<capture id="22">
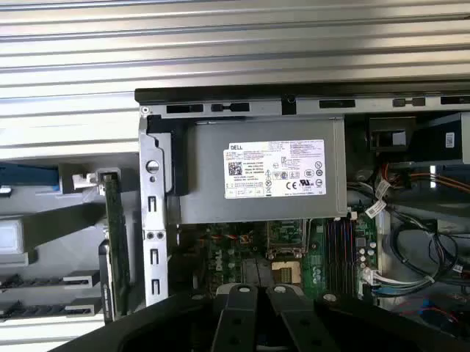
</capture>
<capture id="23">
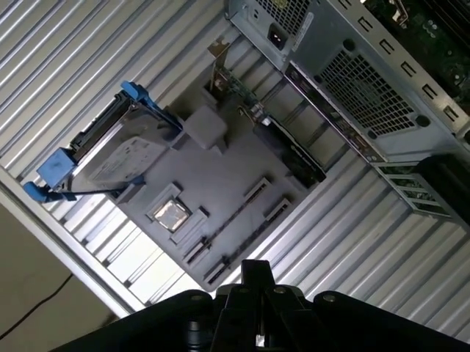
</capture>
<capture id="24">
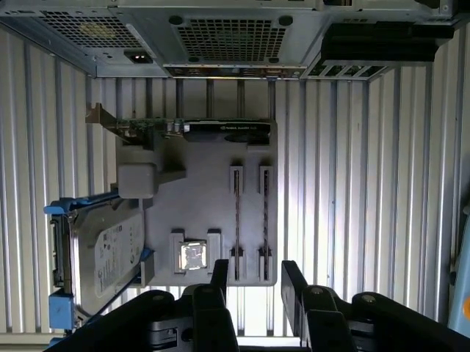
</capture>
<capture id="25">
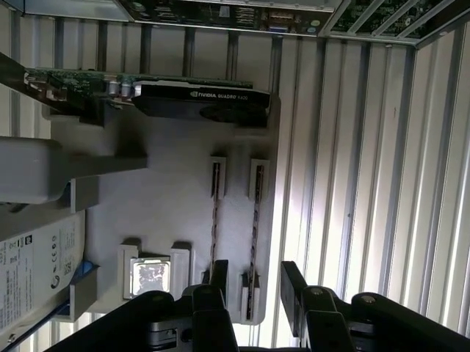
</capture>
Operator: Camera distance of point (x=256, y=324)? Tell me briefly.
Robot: It's roughly 0.249 m from the lens.
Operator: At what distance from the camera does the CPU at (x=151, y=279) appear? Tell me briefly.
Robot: Maybe 0.261 m.
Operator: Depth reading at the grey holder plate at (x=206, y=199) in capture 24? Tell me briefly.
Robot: The depth is 0.369 m.
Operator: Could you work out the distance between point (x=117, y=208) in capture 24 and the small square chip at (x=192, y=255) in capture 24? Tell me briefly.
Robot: approx 0.119 m
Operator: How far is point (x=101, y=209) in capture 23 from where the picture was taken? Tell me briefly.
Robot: Close to 0.378 m.
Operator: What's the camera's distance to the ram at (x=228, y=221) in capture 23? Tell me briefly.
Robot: Approximately 0.370 m.
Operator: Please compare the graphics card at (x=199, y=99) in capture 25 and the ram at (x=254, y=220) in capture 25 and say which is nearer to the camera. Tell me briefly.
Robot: The graphics card is in front.
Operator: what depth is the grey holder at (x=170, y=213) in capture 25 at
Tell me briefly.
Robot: Roughly 0.263 m.
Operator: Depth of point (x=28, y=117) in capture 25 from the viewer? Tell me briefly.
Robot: Around 0.261 m.
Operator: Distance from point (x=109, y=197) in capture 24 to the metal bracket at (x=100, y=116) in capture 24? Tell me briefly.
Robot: 0.082 m or so.
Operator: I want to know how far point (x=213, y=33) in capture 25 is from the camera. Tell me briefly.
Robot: Its depth is about 0.253 m.
